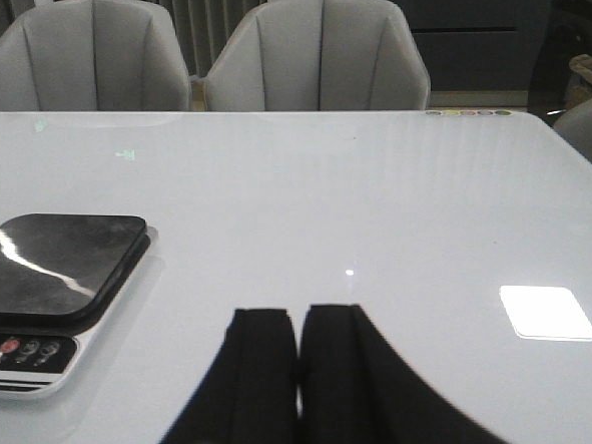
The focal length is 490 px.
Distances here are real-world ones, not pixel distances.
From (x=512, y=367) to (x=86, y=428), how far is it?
0.279m

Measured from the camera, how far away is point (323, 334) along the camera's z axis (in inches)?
4.03

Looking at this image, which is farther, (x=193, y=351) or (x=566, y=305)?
(x=566, y=305)

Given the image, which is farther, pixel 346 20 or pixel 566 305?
pixel 346 20

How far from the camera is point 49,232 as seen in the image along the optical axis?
439 millimetres

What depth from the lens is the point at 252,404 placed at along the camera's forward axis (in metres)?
0.080

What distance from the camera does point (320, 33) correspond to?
1.111m

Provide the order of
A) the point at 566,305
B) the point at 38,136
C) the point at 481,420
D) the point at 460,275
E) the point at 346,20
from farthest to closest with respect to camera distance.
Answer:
1. the point at 346,20
2. the point at 38,136
3. the point at 460,275
4. the point at 566,305
5. the point at 481,420

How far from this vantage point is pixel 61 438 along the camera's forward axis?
300 millimetres

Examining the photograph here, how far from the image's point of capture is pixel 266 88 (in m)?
1.115

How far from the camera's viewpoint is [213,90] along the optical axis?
1.056 meters

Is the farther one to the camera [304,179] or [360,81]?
[360,81]

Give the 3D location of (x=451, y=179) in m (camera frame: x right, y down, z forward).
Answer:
(0.188, -0.051, 0.603)

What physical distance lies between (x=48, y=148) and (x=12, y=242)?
13.62 inches

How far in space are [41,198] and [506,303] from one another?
1.679 ft

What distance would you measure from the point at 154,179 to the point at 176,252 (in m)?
0.183

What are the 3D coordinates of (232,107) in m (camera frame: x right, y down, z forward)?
(-0.140, -0.253, 1.082)

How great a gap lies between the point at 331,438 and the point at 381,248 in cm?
40.6

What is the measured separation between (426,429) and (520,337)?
0.337 metres

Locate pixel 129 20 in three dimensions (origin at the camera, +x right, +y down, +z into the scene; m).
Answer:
(-0.376, -0.456, 1.105)

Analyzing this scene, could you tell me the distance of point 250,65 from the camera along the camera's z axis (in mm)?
1089

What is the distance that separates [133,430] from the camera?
0.304 metres

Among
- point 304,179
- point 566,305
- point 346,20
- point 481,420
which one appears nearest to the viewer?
point 481,420
